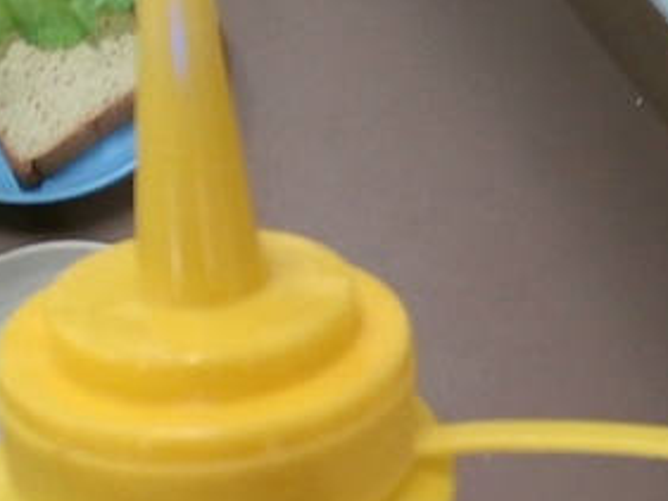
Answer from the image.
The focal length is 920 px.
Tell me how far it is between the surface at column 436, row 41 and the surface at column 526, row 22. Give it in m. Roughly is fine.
0.05 metres
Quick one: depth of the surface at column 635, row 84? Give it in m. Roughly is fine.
0.54 metres
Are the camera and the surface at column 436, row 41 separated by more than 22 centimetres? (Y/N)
Y
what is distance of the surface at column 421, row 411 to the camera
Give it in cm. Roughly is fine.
8 centimetres
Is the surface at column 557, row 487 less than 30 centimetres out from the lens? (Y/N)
N
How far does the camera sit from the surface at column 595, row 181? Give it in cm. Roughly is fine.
51 centimetres
